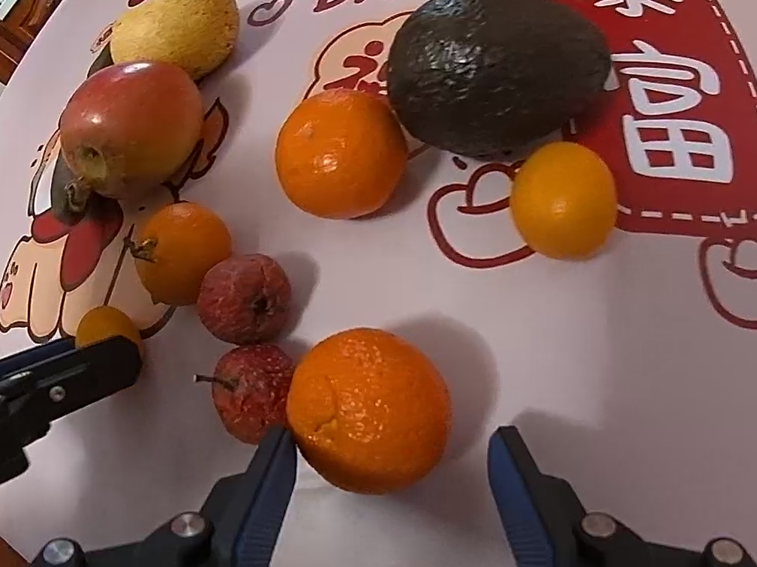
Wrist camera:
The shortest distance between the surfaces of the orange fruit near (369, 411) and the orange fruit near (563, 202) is 1.7 in.
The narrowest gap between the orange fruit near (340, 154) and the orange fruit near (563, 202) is 1.4 in.
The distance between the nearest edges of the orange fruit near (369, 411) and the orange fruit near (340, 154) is 1.7 in.
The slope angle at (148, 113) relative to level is 65 degrees.
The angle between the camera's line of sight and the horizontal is 64 degrees.
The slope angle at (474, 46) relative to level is 19 degrees.
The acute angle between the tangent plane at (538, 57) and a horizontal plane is 40 degrees.
